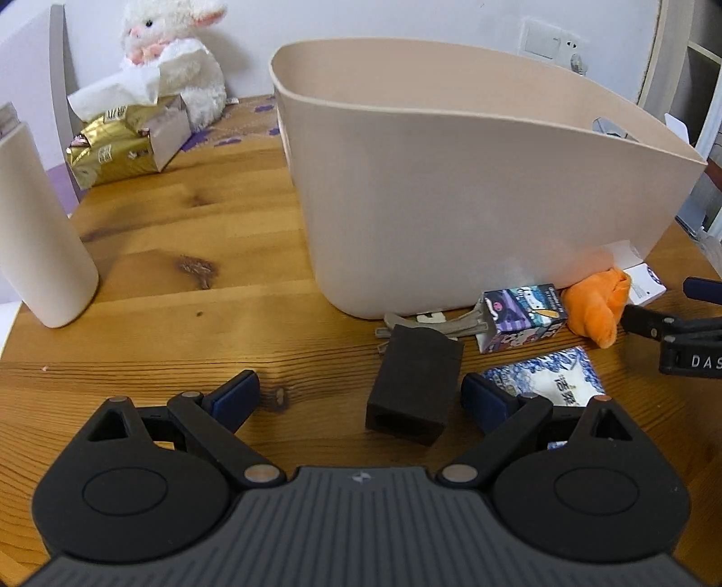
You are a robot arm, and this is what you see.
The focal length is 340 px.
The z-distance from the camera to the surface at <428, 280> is 14.8 centimetres.
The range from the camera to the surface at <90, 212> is 25.6 centimetres.
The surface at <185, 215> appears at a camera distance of 24.4 centimetres.
